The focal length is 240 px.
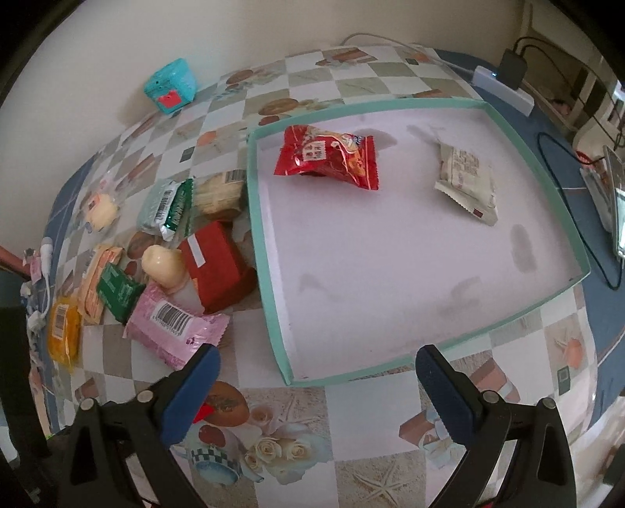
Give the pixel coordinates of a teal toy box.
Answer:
[170,86]

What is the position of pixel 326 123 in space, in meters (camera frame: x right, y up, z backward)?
(0.010, 0.158, -0.213)

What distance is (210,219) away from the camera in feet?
0.650

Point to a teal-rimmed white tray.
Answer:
(268, 250)

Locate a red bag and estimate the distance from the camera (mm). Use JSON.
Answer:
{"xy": [327, 156], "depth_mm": 168}

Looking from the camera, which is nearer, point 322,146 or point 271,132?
point 322,146

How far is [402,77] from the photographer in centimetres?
25.1

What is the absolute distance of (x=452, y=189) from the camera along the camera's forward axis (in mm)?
166

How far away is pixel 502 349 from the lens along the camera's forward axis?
14.3cm

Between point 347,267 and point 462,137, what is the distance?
0.208 m

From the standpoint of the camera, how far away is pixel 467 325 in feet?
0.502

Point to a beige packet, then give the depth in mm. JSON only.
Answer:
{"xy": [465, 176], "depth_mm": 166}

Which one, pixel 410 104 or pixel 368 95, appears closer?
pixel 410 104

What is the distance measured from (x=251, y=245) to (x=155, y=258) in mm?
87

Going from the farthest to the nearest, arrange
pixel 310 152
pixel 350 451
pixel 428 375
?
1. pixel 310 152
2. pixel 350 451
3. pixel 428 375

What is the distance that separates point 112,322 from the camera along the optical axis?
0.669 ft

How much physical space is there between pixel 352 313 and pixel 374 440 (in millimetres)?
97

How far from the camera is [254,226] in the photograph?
17.0 cm

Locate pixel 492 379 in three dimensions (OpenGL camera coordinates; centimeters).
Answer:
(13.7, -8.1, -13.7)

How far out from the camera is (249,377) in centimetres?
16.8

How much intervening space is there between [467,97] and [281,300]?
37.3 cm

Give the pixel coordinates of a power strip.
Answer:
(504, 87)
